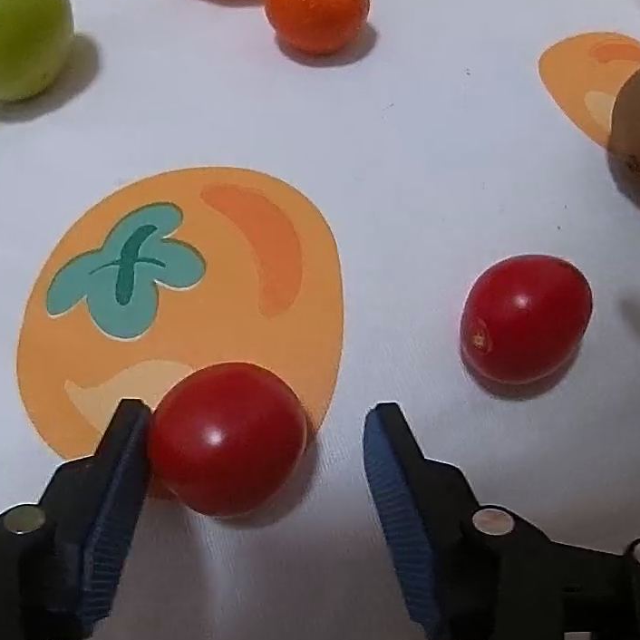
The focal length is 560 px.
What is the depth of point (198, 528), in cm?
11.6
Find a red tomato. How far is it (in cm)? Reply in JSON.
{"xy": [227, 440], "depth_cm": 10.3}
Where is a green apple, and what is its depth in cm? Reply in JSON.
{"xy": [4, 29], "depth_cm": 16.3}
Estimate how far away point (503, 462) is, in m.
0.118
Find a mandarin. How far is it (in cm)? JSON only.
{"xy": [317, 2], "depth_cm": 17.5}
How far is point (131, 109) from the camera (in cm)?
18.7
